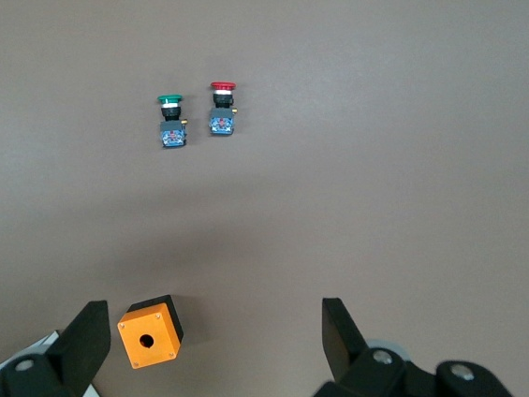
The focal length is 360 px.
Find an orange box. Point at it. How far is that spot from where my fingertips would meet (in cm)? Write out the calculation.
Where the fingertips would meet: at (216, 305), depth ≈ 16.4 cm
Orange box: at (149, 331), depth ≈ 54.5 cm
Forward = object depth - fingertip depth = 54.5 - 16.4 = 38.1 cm
Right of the fingertips ≈ -12.7 cm
Down from the fingertips ≈ 18.0 cm
Total distance = sqrt(forward^2 + right^2 + down^2) = sqrt(38.1^2 + (-12.7)^2 + 18.0^2) = 44.0 cm
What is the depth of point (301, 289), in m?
0.591
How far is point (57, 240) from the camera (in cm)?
60.0
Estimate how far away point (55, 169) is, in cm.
58.7
